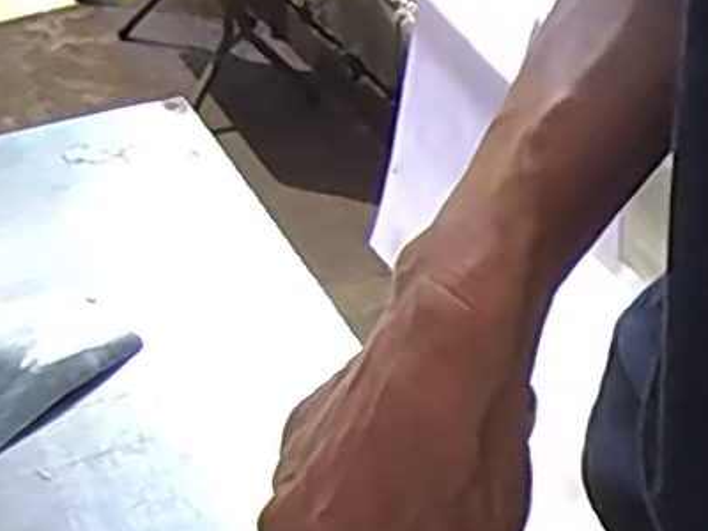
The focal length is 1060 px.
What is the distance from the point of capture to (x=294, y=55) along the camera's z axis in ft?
7.736

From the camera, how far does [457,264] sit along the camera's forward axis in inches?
12.27

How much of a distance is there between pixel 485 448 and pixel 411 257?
2.45 inches

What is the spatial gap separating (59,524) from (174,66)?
2.067 meters

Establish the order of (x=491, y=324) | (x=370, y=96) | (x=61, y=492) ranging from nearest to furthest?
(x=491, y=324)
(x=61, y=492)
(x=370, y=96)

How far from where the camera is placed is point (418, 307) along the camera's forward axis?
311 mm

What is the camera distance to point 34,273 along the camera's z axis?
573 millimetres

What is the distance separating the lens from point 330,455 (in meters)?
0.319

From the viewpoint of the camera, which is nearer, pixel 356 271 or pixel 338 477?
pixel 338 477

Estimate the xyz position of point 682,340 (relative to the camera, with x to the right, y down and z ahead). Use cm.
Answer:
(8.9, 2.0, 29.0)

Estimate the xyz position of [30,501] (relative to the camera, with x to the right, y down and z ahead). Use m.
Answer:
(-0.140, 0.103, 0.453)

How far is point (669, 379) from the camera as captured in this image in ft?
0.958

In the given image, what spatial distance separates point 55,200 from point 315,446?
36.3cm

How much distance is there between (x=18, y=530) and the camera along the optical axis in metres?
0.441

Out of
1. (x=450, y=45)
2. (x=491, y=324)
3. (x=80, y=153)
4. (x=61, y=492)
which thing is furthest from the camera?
(x=450, y=45)

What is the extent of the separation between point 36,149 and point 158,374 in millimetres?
233

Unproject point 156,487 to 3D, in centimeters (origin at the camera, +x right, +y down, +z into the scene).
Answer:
(-8.7, 9.7, 46.0)

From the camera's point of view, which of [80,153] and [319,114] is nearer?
[80,153]

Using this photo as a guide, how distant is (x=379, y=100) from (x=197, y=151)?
1.459 metres

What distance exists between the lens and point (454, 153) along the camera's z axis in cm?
172.5

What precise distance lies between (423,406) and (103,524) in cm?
20.2

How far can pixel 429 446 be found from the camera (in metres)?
0.300

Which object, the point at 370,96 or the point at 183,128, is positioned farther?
the point at 370,96
